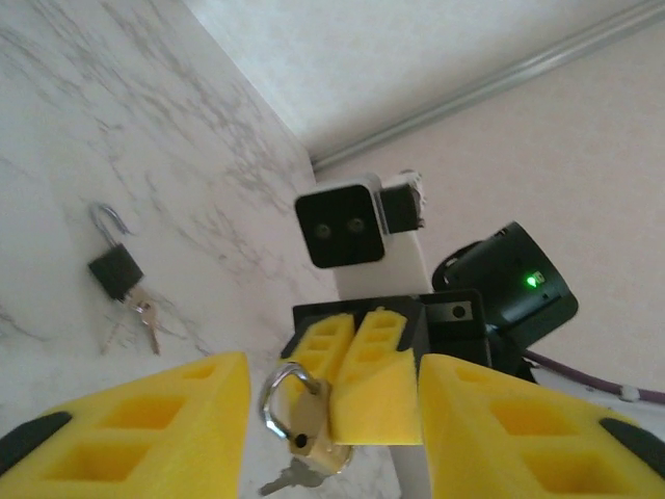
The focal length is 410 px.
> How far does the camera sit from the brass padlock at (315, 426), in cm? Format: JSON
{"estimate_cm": 12.7}
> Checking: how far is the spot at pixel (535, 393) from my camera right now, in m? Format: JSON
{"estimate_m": 0.072}
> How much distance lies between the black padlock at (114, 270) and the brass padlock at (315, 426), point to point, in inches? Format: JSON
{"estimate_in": 7.5}
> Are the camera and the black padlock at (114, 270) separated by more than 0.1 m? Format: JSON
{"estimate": true}
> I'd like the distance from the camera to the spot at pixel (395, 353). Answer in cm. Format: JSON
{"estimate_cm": 14.6}
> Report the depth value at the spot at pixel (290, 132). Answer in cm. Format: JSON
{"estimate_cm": 85.2}
